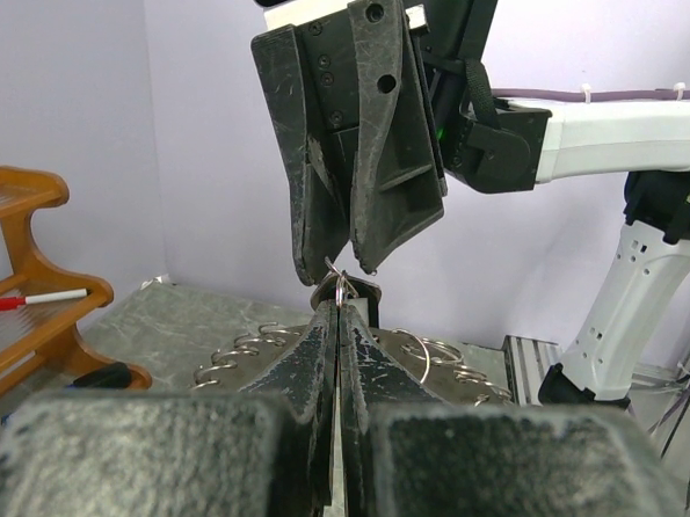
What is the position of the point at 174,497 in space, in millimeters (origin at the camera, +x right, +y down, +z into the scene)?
(-11, 16, 30)

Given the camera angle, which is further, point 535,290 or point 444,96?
point 535,290

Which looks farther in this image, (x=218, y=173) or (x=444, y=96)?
(x=218, y=173)

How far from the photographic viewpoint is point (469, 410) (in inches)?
1.34

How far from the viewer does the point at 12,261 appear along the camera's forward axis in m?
0.602

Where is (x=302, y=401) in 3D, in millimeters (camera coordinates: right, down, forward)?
(-7, 24, 75)

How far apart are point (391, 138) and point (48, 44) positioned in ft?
2.108

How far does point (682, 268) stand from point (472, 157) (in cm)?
28.3

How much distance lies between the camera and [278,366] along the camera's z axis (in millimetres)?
94

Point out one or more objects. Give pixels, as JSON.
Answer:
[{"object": "small split ring", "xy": [342, 285]}, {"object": "keyring", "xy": [253, 344]}]

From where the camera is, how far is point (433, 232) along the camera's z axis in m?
0.803

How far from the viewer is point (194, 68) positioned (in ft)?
2.582

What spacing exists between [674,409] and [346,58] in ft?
2.926

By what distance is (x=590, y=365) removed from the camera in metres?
0.505

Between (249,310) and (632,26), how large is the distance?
757 millimetres

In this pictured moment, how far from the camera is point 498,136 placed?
0.959 feet

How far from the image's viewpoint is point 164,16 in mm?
761
